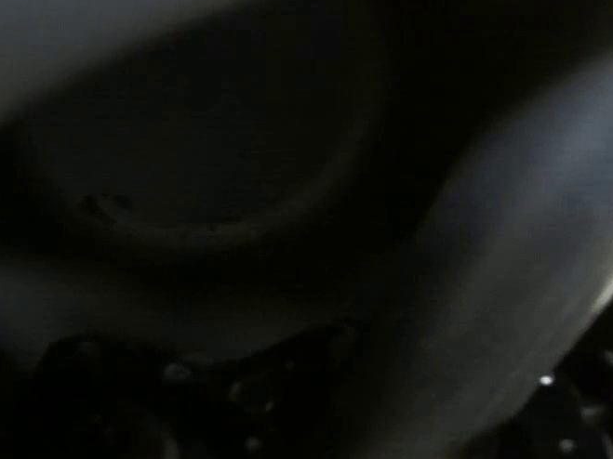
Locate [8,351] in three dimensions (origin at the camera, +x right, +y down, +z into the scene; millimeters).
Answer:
(-75, 31, 162)

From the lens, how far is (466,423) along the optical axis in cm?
10.5

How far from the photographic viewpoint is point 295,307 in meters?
0.208

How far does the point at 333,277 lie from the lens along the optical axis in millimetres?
210

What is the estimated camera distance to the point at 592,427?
0.113 meters

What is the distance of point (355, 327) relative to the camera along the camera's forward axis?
0.479ft

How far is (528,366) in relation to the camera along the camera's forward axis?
12.1 centimetres

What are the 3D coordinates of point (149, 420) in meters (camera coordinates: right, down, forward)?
(-0.025, 0.030, 0.105)

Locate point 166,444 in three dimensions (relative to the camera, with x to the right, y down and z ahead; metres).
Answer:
(-0.021, 0.033, 0.100)

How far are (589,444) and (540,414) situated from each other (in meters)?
0.013

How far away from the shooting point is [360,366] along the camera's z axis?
0.439 feet

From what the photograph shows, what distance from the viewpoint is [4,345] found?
6.39 inches

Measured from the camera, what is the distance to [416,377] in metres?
0.124
